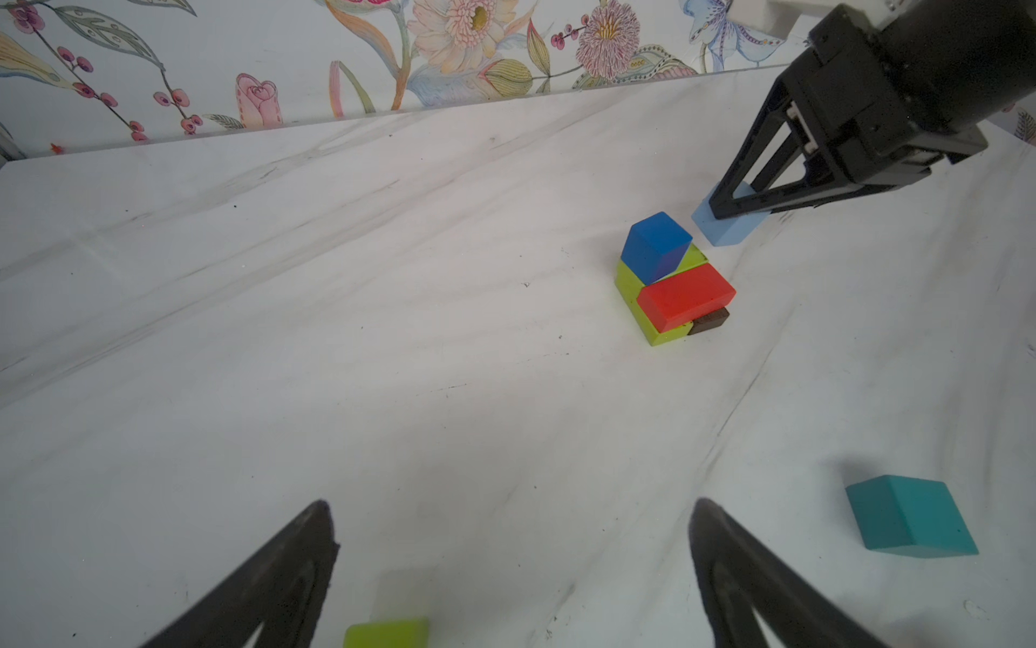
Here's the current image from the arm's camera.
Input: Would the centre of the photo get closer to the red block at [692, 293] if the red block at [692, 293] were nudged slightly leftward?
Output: yes
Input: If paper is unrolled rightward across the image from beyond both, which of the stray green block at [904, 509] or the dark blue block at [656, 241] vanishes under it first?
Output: the dark blue block
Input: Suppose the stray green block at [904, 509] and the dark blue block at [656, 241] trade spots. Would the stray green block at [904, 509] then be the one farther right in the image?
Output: no
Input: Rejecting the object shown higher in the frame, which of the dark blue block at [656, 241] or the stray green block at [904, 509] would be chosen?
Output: the stray green block
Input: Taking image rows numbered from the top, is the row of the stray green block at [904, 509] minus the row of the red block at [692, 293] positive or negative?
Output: positive
